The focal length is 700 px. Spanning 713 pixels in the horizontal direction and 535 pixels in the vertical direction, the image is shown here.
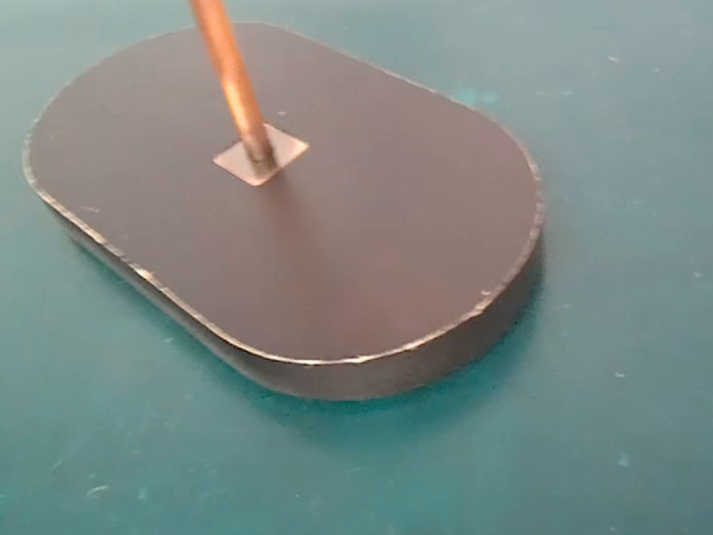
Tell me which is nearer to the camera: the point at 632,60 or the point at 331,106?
the point at 331,106

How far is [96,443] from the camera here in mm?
227

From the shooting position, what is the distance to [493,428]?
0.667ft

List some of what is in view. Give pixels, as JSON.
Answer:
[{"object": "curly wire stand", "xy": [282, 229]}]

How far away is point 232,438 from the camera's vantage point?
0.218 m

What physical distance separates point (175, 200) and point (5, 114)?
149 mm

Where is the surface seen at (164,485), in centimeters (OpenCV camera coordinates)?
(-5.7, 6.2, 21.0)

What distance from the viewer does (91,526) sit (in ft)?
0.671

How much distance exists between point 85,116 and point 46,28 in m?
0.136

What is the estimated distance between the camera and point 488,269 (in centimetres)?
22.1

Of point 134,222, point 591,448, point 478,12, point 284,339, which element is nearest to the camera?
point 591,448

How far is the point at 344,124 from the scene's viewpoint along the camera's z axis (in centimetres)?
29.1

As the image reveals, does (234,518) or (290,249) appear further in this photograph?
(290,249)

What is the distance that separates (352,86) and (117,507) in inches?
7.25

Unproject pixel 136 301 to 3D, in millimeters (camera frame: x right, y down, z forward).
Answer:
(-80, 14, 269)

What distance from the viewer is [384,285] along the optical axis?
0.737 ft

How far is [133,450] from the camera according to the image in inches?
8.72

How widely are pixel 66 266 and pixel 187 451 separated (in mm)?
107
